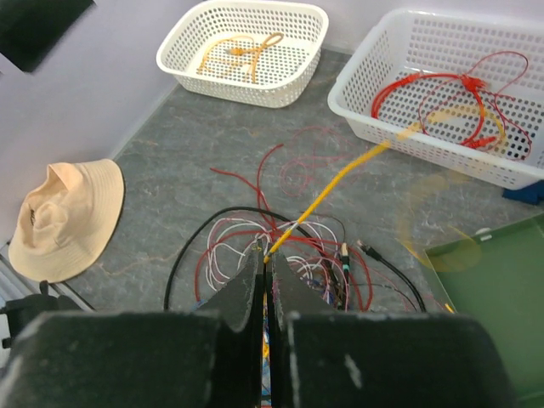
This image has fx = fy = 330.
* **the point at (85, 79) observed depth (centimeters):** 68.6
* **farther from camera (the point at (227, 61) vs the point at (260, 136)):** point at (227, 61)
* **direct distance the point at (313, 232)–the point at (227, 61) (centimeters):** 48.4
